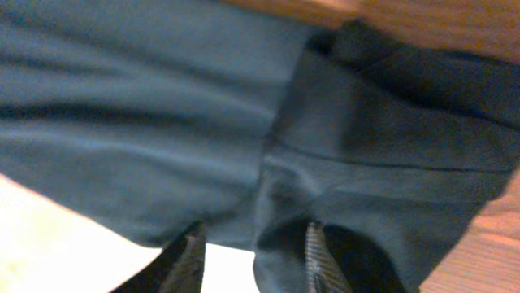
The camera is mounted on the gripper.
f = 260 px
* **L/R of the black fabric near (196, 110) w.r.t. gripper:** left
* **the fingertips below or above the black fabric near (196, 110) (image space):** below
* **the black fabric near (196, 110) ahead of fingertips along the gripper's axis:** 94 millimetres
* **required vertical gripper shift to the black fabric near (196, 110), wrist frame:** 20 millimetres up
